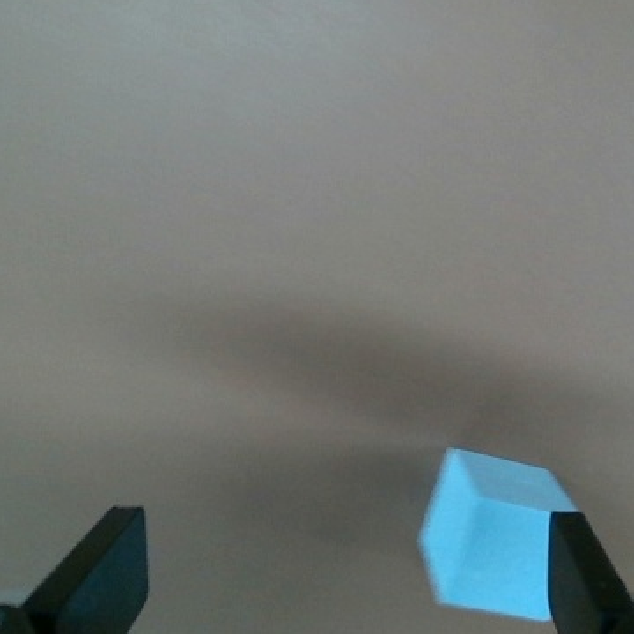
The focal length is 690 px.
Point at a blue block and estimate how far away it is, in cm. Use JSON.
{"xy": [483, 539], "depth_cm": 32.9}
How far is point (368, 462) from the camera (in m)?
0.393
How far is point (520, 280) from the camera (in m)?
0.387
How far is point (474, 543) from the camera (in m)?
0.329
